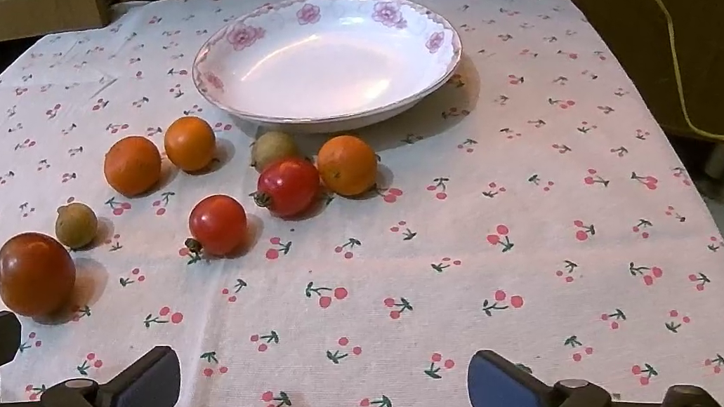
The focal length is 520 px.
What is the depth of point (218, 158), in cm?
31.9
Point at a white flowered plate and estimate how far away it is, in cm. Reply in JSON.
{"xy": [317, 63], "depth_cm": 37.3}
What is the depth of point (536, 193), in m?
0.273
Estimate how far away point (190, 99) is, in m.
0.370
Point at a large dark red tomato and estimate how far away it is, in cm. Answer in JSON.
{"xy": [289, 183], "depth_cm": 26.6}
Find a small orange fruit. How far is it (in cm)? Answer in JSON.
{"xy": [348, 161], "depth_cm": 26.9}
